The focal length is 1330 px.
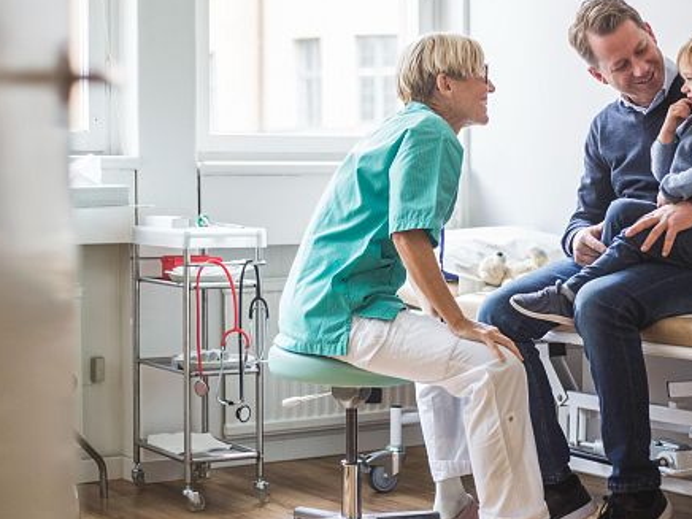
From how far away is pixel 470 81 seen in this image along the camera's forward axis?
2.84 metres

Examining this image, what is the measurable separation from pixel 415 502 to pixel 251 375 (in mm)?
776

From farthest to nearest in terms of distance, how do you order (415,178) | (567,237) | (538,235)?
1. (538,235)
2. (567,237)
3. (415,178)

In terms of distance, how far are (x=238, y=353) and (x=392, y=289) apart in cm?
108

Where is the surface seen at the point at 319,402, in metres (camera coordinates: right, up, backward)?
(-0.08, -0.45, -4.17)

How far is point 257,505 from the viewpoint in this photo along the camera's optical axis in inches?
140

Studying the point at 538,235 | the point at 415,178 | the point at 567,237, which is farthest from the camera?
the point at 538,235

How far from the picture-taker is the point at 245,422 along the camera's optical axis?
4.04 meters

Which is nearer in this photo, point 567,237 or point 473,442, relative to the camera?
point 473,442

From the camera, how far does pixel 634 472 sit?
2764 mm

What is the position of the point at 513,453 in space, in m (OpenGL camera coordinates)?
(0.34, -0.39, -2.65)

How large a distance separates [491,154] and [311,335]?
1.76 metres

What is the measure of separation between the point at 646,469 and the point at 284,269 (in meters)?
1.67

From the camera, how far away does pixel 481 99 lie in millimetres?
2860

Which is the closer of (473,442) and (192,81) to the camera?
(473,442)

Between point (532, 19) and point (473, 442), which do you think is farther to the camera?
point (532, 19)

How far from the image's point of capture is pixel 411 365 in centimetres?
268

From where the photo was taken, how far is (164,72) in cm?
387

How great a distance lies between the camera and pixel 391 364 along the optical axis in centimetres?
269

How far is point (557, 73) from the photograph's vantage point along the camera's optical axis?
4.04 metres

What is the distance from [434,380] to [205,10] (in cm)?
175

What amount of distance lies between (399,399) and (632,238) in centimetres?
152

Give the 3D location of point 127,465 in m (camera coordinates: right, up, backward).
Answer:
(-0.63, -0.60, -3.91)
